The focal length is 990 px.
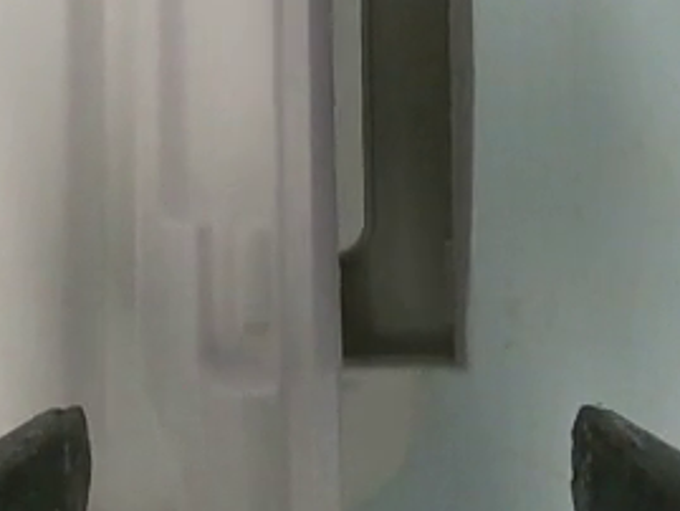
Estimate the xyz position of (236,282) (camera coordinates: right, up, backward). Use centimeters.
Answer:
(-1.6, -0.4, -15.3)

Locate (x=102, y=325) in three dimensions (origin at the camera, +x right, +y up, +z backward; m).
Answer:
(-0.038, -0.011, -0.160)

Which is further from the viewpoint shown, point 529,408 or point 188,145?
point 529,408

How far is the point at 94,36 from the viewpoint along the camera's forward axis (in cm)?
16.2

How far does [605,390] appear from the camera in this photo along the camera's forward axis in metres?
0.273

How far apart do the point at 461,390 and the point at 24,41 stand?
169 mm

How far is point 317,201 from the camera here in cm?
15.4

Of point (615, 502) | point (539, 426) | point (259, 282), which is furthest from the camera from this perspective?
point (539, 426)

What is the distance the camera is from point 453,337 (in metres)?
0.178

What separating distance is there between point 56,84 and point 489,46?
0.532 ft

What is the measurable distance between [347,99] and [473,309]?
122mm

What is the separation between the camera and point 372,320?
17.9cm

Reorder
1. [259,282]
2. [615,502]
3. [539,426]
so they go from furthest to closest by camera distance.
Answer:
[539,426], [259,282], [615,502]

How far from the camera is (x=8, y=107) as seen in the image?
16.7cm

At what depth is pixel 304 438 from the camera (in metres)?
0.153

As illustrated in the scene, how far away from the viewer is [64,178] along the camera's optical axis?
163 mm

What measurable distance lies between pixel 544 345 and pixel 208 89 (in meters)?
0.157

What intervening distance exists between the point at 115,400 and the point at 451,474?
15.3 cm

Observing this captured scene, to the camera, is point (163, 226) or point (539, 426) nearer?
point (163, 226)

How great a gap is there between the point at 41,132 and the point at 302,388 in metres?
0.061

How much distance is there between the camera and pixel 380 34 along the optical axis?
183 mm

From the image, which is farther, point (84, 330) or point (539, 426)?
point (539, 426)

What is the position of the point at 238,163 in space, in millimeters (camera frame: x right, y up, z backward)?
(-16, 14, -154)
